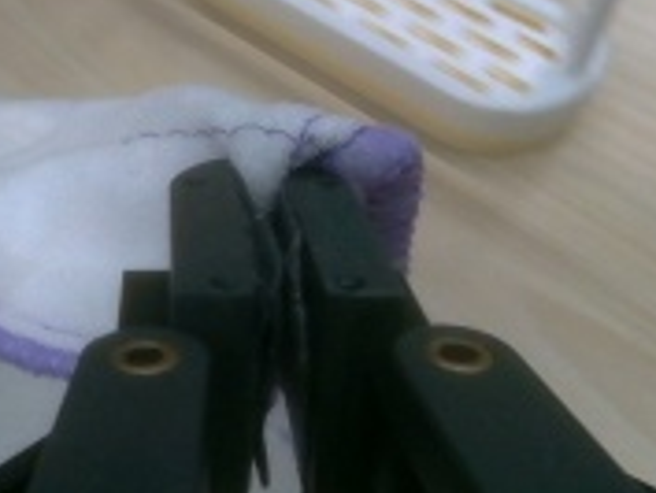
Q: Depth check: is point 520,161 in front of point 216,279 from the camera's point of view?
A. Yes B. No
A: B
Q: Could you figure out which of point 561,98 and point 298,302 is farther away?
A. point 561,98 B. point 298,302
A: A
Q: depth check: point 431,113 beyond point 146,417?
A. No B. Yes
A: B
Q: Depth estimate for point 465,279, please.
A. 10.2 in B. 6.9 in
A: A
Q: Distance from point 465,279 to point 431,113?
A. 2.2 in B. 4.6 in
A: A
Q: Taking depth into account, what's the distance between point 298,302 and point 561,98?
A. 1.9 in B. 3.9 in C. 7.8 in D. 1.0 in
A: C
